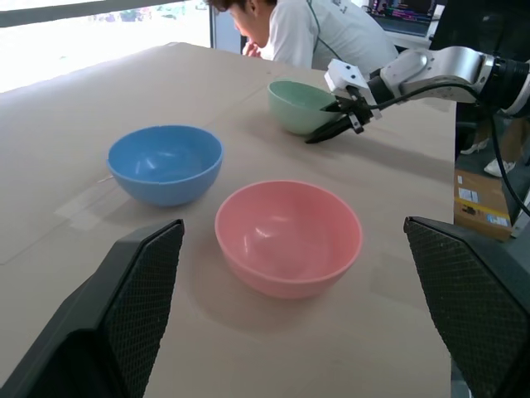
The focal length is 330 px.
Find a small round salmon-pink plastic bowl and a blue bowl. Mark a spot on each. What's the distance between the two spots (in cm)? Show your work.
Small round salmon-pink plastic bowl: at (290, 238), depth ≈ 34.4 cm
Blue bowl: at (164, 165), depth ≈ 42.1 cm
Offset in the image plane ≈ 17.8 cm
Depth offset = 42.1 - 34.4 = 7.7 cm
Straight-line distance = √(offset in the image plane² + depth offset²) = √(17.8² + 7.7²) = 19.4 cm
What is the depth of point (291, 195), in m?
0.35
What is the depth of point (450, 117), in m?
0.63
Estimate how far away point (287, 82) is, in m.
0.58
